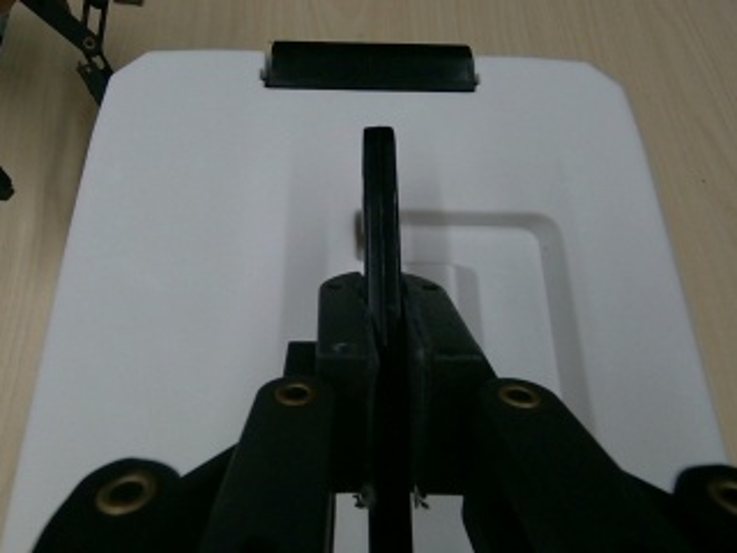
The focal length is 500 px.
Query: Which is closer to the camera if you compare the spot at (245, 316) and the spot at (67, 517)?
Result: the spot at (67, 517)
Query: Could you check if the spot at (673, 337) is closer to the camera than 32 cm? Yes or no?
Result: yes
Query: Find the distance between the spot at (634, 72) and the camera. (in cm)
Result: around 38 cm
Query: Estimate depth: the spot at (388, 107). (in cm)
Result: around 15 cm
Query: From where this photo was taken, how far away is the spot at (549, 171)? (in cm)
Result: around 15 cm
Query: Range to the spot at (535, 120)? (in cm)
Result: around 16 cm
